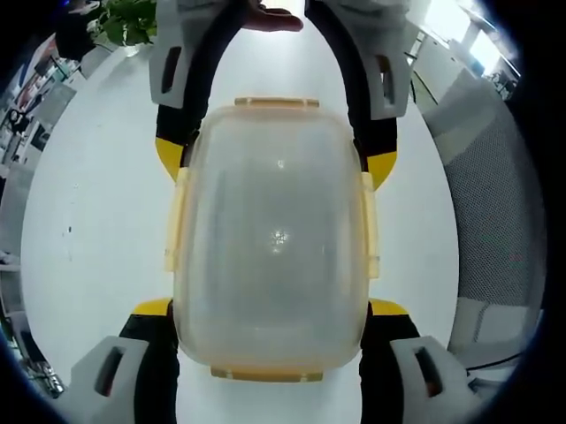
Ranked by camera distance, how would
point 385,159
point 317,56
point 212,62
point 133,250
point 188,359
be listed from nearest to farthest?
point 212,62, point 385,159, point 188,359, point 133,250, point 317,56

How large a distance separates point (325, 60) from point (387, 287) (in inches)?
14.27

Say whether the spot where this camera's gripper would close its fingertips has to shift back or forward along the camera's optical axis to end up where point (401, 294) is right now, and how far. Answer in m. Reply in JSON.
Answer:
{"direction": "forward", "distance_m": 0.025}

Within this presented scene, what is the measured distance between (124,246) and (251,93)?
0.820 feet

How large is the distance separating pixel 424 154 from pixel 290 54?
282 mm

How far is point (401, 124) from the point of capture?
0.681 ft

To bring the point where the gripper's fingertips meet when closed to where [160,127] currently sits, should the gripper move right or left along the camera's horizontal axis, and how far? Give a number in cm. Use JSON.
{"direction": "left", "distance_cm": 6.7}

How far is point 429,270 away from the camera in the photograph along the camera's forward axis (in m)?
0.15

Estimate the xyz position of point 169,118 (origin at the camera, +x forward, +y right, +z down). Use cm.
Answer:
(8.4, -6.2, -5.4)

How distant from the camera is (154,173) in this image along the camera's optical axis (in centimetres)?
18.2

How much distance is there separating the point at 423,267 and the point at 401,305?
50 mm

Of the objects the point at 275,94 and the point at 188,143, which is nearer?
the point at 188,143

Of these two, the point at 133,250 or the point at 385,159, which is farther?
the point at 133,250

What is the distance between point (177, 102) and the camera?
0.08 metres

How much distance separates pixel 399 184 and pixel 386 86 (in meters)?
0.15

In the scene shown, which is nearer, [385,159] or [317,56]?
[385,159]

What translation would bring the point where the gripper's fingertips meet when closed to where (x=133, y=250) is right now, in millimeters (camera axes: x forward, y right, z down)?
(34, -155, -10)

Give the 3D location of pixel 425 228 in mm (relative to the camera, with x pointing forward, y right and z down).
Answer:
(168, 174, 17)

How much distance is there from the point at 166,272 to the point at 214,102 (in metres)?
0.22

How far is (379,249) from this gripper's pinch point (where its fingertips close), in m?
0.11

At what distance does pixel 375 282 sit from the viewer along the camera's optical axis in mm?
154

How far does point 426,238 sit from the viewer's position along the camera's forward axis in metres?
0.17

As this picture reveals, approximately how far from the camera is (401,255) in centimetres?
16.0

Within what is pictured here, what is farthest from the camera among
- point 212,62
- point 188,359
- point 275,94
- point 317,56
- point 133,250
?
point 317,56

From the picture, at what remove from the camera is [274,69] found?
23.1 cm

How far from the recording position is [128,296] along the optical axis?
5.70 inches

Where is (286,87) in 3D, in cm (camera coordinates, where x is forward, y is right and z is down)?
(21.8, 1.2, -17.6)
